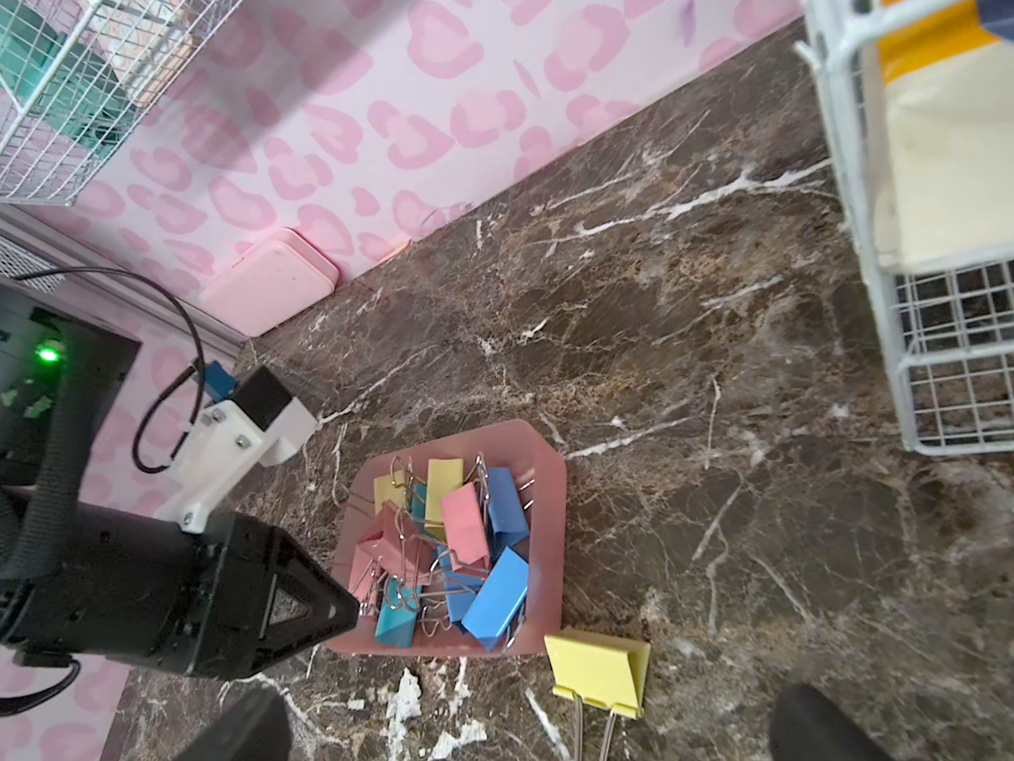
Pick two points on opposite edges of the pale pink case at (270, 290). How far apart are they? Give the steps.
Physical size ≈ 9.2 cm
Opposite edges: (243, 257), (292, 316)
Apparent size = sqrt((292 - 243)^2 + (316 - 257)^2) = 77 px
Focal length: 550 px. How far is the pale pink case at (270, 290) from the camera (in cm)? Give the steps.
Distance = focal length * physical size / apparent size = 550 * 9.2 / 77 = 65.7 cm
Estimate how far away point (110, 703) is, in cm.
64.4
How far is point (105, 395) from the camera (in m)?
0.21
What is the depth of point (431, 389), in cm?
48.6
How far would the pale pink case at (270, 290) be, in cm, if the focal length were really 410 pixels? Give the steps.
Distance = focal length * physical size / apparent size = 410 * 9.2 / 77 = 49.0 cm
